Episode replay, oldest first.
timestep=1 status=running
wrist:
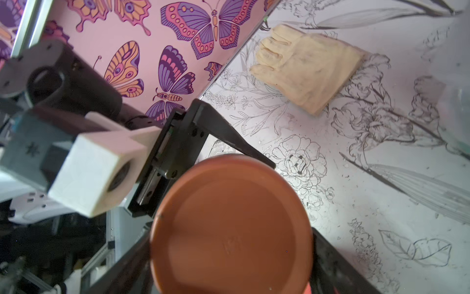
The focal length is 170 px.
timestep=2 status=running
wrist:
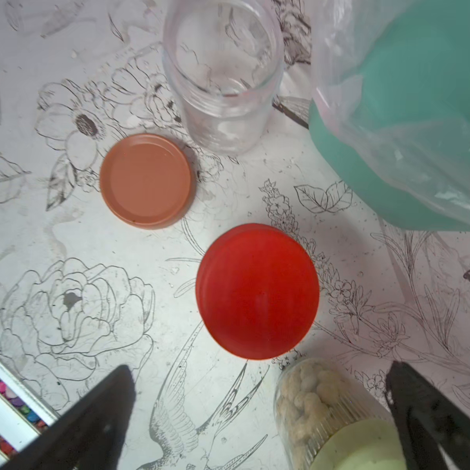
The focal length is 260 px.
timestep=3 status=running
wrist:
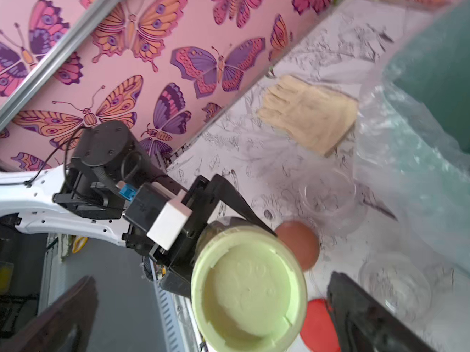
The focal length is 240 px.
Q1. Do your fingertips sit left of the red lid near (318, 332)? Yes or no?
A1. yes

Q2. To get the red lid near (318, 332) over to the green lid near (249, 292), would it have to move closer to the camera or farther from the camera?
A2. closer

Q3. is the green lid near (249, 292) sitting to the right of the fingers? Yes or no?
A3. yes

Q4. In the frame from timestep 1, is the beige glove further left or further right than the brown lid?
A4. right

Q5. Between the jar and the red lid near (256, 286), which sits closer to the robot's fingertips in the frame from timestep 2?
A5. red lid

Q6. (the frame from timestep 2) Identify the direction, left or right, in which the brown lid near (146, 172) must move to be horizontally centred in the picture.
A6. right

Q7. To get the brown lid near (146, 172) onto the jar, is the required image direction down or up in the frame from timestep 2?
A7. up

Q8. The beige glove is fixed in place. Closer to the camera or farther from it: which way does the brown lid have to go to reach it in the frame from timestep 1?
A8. farther

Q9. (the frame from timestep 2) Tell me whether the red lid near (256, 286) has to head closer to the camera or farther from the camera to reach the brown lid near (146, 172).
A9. farther

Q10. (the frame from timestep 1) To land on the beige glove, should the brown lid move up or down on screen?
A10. up

